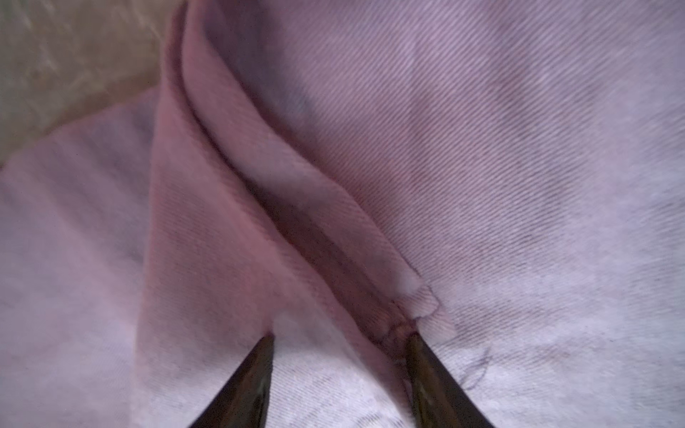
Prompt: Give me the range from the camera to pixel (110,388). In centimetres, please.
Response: Estimated at 12.8 centimeters.

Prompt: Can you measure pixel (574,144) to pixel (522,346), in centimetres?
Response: It's about 6.7 centimeters.

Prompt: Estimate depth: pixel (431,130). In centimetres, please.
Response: Maybe 7.3 centimeters.

